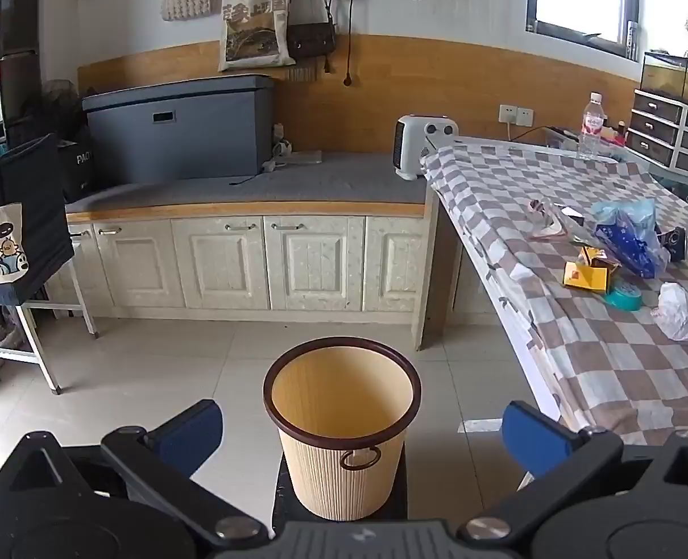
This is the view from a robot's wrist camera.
Q: is the bin near (342,425) more distant from the lens than the point at (625,140)
Return a boolean.
A: false
Q: is the point at (335,443) more distant from the lens than the point at (349,68)
Return a boolean.
A: false
Q: is the point at (169,314) more distant from the lens than the point at (643,215)
Return a boolean.
A: true
